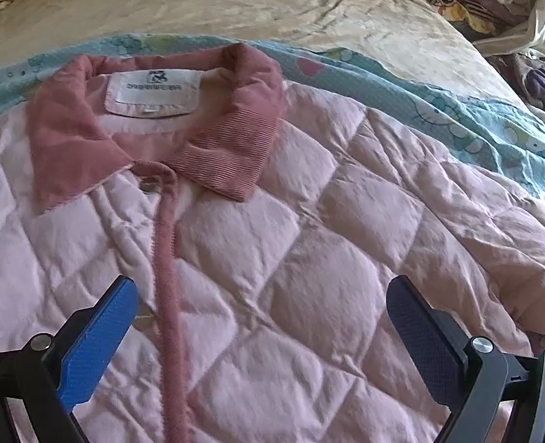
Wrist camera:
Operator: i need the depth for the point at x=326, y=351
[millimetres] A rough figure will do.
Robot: 157
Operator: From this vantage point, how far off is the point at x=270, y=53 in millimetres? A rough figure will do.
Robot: 314
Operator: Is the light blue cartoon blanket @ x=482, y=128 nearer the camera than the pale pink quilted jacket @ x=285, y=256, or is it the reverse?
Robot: pale pink quilted jacket
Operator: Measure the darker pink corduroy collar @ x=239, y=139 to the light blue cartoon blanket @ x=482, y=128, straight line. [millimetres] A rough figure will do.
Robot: 316
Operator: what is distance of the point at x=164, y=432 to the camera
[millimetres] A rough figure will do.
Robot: 118
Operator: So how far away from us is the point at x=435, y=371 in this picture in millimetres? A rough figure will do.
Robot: 72
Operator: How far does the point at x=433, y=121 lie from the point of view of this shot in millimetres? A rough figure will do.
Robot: 309
